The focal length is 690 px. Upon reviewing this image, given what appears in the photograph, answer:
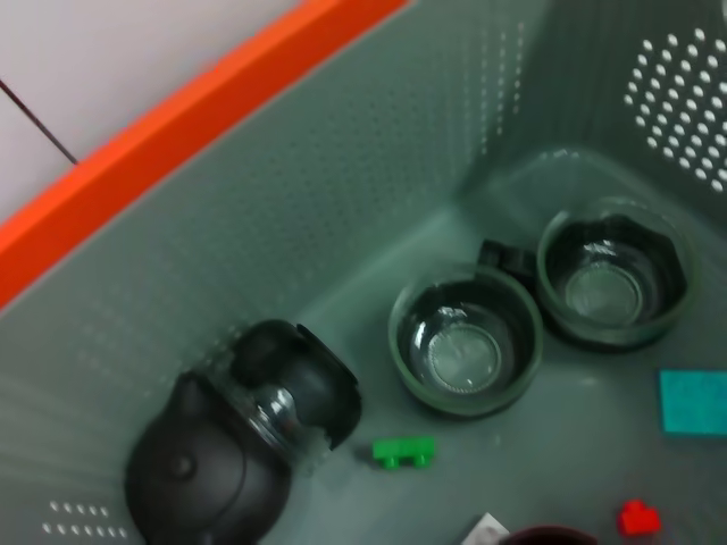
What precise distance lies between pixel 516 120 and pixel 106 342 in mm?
239

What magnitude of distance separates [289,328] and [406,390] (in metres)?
0.086

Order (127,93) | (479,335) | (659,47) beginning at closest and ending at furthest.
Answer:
1. (127,93)
2. (659,47)
3. (479,335)

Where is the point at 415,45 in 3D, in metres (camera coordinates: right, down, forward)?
(0.024, -0.095, 0.285)

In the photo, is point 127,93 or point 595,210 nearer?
point 127,93

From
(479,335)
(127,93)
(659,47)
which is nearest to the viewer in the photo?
(127,93)

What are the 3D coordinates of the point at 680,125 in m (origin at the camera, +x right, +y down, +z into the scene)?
(0.161, -0.075, 0.346)

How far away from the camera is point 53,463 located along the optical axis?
0.984 ft

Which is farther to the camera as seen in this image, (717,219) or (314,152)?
(717,219)

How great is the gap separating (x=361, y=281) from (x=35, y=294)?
19.5 centimetres

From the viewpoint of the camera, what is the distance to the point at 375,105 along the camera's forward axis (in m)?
0.298

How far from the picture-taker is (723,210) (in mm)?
366

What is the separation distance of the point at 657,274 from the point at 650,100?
88mm

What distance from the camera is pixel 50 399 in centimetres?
28.9

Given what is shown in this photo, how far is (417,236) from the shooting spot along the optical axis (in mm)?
408

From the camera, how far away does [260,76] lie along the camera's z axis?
0.246 metres

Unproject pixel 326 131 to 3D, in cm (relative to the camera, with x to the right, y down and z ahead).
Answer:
(-1.2, -6.1, 29.1)

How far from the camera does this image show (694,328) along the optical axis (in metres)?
0.363

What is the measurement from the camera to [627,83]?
350 mm

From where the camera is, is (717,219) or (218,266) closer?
(218,266)

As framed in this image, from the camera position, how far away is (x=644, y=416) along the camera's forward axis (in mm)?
351

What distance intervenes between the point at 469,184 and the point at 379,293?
0.272ft

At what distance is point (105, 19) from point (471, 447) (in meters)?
0.258
